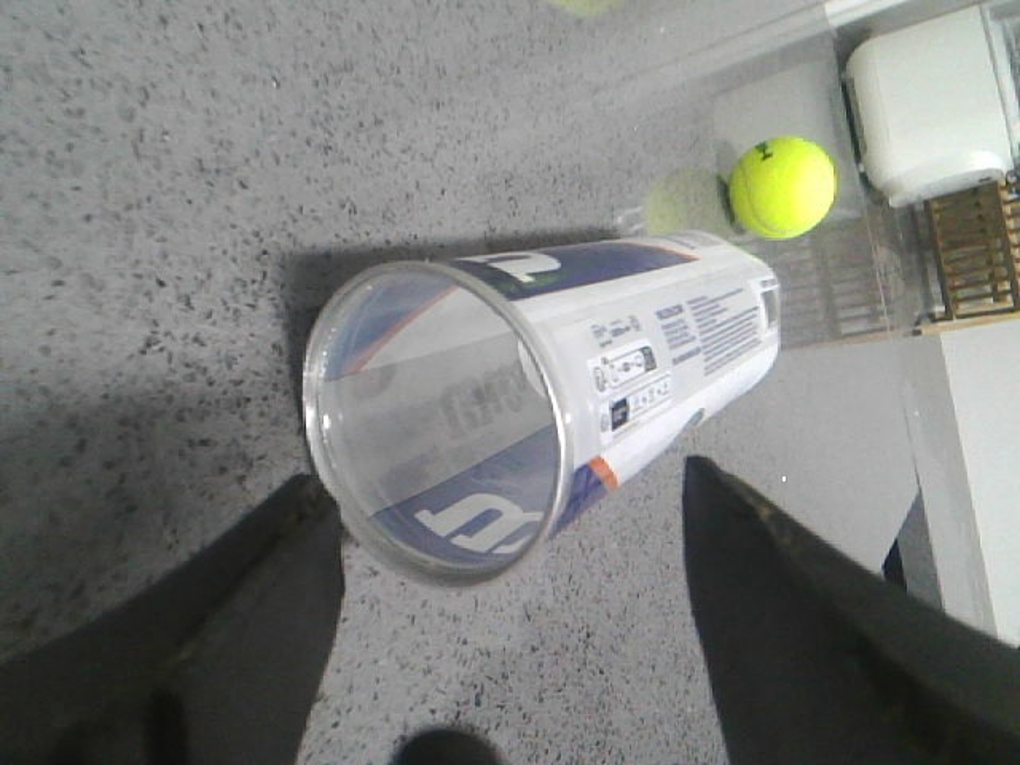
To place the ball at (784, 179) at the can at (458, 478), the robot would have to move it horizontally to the left in the image.
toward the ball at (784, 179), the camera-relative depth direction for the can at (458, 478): farther
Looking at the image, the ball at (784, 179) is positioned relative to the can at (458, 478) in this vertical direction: up.
